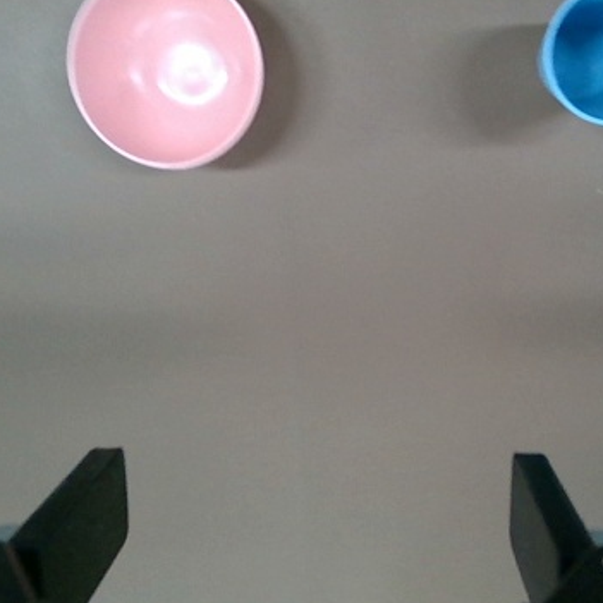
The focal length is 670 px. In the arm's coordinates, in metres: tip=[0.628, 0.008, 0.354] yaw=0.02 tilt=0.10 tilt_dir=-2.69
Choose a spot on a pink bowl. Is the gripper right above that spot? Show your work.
Pink bowl: pixel (164, 50)
Going straight down, the gripper lands at: (392, 230)
Offset right in the picture ≈ -0.165 m
Offset up in the picture ≈ 0.137 m
Picture right, in the arm's axes = (cos(yaw), sin(yaw)) = (cos(0.02), sin(0.02)) = (1.000, 0.020)
Picture up, in the arm's axes = (-sin(yaw), cos(yaw)) = (-0.020, 1.000)
Move = offset right × picture right + offset up × picture up = -0.165 × (1.000, 0.020) + 0.137 × (-0.020, 1.000) = (-0.168, 0.134) m
Target = tip + move = (0.628, 0.008) + (-0.168, 0.134) = (0.460, 0.142) m
Length of the move = √((-0.168)² + 0.134²) = 0.215 m
Lined up (within 0.02 m)? 0.215 ≥ 0.02, so no
